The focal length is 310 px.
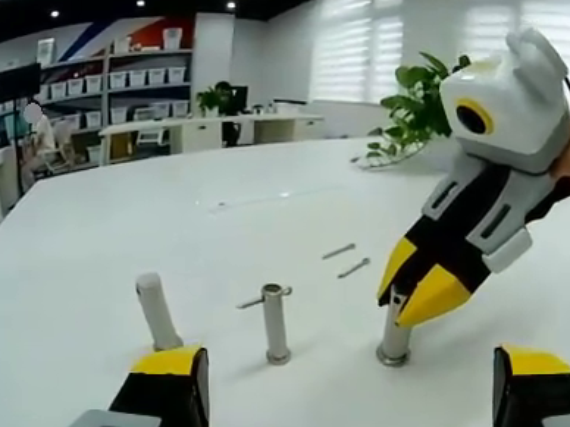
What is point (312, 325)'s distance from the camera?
252mm

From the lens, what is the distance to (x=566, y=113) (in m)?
0.12

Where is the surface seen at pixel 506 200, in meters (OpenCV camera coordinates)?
(0.133, -0.008, 0.154)

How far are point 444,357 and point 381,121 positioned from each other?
3434 mm

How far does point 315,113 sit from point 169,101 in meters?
2.52

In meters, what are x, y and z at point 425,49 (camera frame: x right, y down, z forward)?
(1.326, -1.669, 2.558)

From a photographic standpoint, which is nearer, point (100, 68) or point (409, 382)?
point (409, 382)

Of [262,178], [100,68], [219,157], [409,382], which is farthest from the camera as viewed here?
[100,68]

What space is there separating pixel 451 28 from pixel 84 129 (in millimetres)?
5267

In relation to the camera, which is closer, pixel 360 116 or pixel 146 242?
pixel 146 242

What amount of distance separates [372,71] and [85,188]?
3423 mm

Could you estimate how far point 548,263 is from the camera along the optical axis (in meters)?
0.31

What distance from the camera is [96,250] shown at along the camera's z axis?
14.84 inches

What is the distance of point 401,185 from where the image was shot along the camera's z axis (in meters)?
0.66

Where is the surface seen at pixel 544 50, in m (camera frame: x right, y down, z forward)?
(0.132, -0.090, 0.104)

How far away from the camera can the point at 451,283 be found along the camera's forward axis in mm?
158

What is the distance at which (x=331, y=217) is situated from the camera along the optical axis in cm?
48.4

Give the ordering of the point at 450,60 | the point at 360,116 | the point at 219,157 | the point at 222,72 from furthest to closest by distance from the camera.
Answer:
the point at 222,72 > the point at 360,116 > the point at 450,60 > the point at 219,157

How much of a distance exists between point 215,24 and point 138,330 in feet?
19.46

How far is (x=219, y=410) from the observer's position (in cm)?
17.1

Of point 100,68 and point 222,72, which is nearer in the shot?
point 100,68

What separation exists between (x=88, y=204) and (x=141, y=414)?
0.62 meters

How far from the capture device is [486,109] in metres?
0.14
